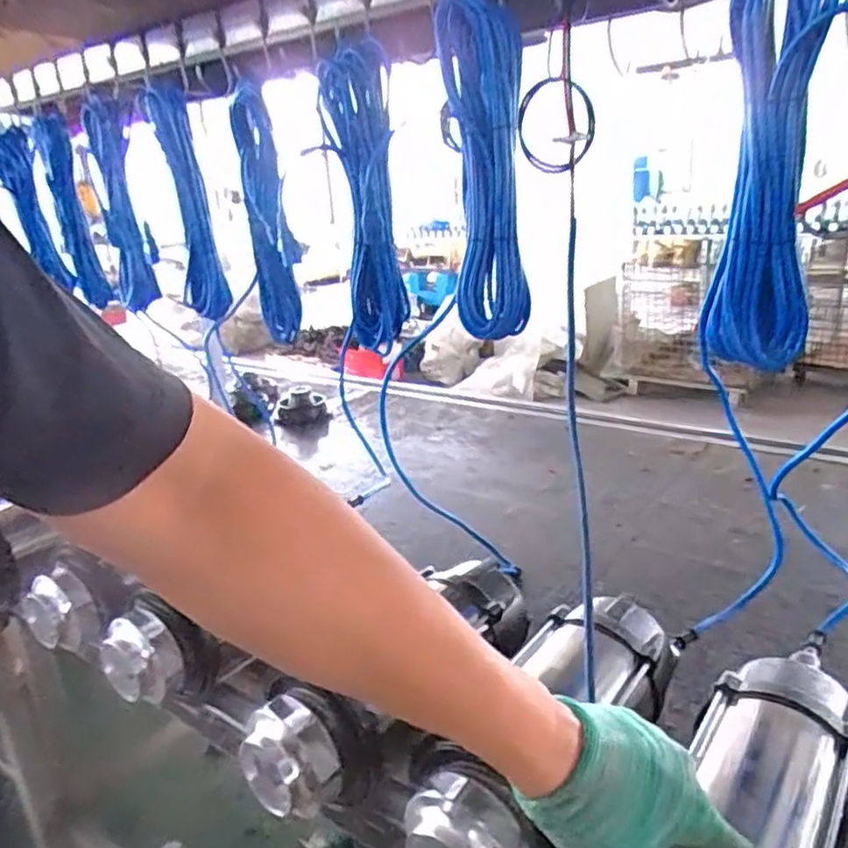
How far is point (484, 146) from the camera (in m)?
0.758
